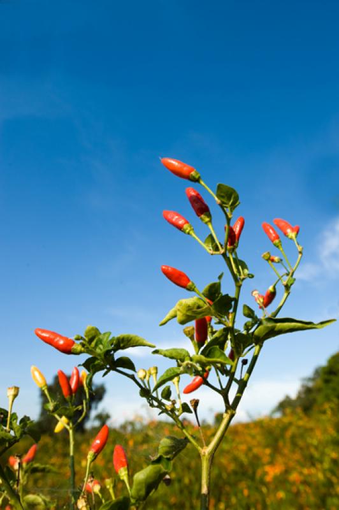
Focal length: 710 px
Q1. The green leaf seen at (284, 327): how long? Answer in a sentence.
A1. The estimate for the length of the green leaf seen at (284, 327) is 53 mm.

